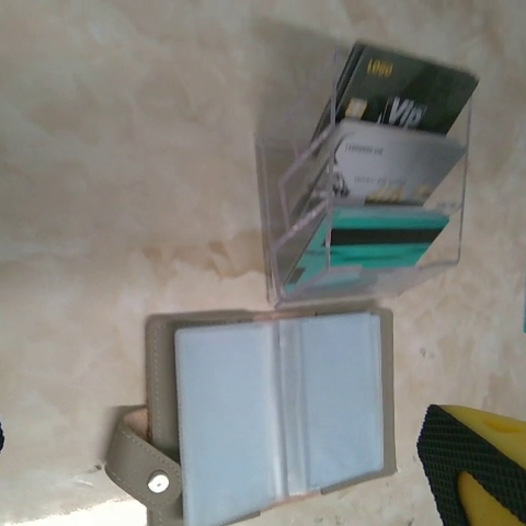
- hmm, the card holder located at <275, 406>... left of my hand or right?
- right
- Along the approach vector, what's the offset from the TCP to the card holder located at <275, 406> (inches)?
- around 4.0 in
